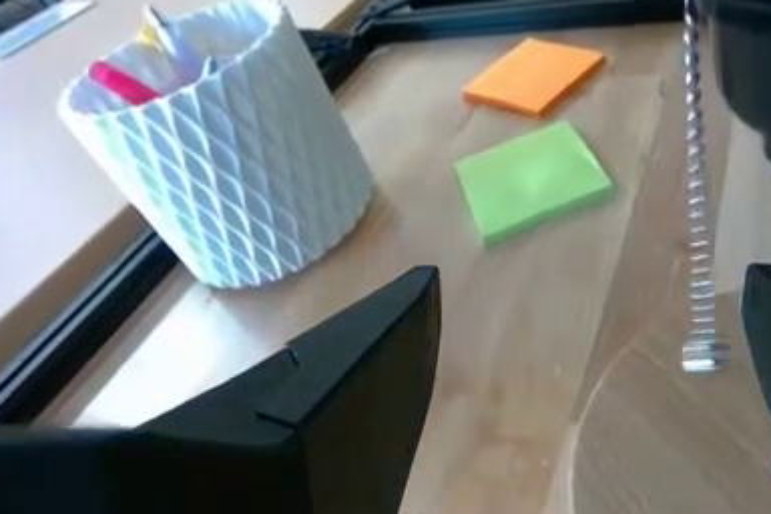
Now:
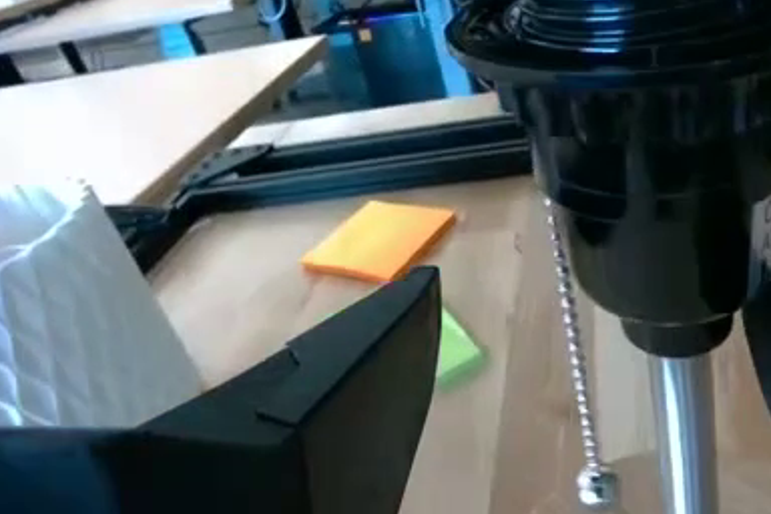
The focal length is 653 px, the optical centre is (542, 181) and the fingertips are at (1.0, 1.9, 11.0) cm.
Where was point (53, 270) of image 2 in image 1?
[260, 74]
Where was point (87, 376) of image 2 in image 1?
[288, 167]
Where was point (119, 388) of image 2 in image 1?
[312, 180]
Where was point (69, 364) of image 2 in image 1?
[274, 155]
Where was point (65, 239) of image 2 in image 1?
[267, 50]
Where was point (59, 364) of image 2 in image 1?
[267, 154]
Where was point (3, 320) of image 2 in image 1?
[226, 112]
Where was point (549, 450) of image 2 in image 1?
[663, 279]
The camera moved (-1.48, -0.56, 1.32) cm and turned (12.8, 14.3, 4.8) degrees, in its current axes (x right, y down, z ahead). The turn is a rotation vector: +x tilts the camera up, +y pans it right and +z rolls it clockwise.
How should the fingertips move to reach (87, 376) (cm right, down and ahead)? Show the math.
Same point in image 1: (288, 167)
Lens distortion: small, but the shift is too small to rely on once the turn is undone
Estimated depth ≈ 26.5 cm
Right of the camera ≈ -18.7 cm
Down from the camera ≈ 8.0 cm
Offset = (right, down, depth) - fingertips = (-18.7, 8.0, 26.5) - (1.0, 1.9, 11.0) = (-19.7, 6.1, 15.5) cm
Would the fingertips close on that exact spot? no
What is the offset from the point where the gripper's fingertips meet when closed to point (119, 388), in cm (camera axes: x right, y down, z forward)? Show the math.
Same point in image 1: (312, 180)
Lens distortion: small, but the shift is too small to rely on once the turn is undone
Estimated depth ≈ 27.8 cm
Right of the camera ≈ -18.2 cm
Down from the camera ≈ 8.9 cm
Offset = (right, down, depth) - fingertips = (-18.2, 8.9, 27.8) - (1.0, 1.9, 11.0) = (-19.2, 7.0, 16.8) cm
Would the fingertips close on that exact spot? no
